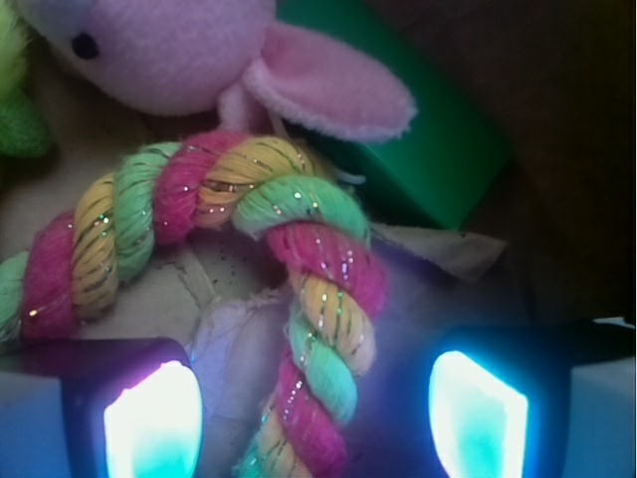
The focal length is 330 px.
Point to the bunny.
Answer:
[169, 51]

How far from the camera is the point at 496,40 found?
0.072m

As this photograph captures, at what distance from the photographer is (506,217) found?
2.95 inches

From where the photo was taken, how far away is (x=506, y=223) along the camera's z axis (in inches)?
2.94

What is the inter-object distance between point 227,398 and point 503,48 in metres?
0.098

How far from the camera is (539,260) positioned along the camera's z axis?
0.244 ft

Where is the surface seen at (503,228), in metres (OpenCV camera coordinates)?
(0.047, -0.004, 0.075)

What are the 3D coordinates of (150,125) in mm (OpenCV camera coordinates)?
(-31, -24, 66)

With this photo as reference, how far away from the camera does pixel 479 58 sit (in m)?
0.074

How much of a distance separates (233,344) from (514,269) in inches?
2.55

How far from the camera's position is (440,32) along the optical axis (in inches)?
2.97

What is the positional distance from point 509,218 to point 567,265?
0.73 inches

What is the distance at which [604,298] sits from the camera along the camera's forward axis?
0.072 metres

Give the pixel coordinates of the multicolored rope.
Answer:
[299, 259]

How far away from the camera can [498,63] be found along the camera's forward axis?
7.3 centimetres
